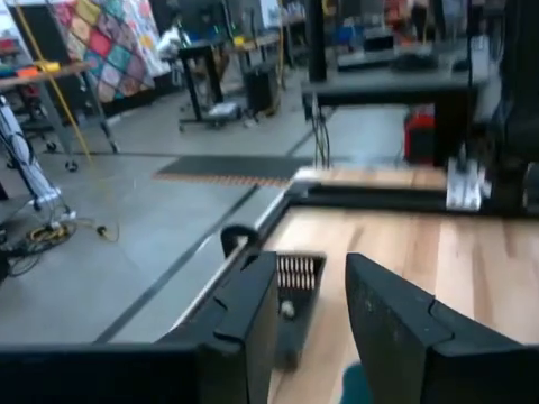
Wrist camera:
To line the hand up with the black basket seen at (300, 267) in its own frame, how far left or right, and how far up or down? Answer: 0.7 inches right, then 7.5 inches down
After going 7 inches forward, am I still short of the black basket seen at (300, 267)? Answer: yes
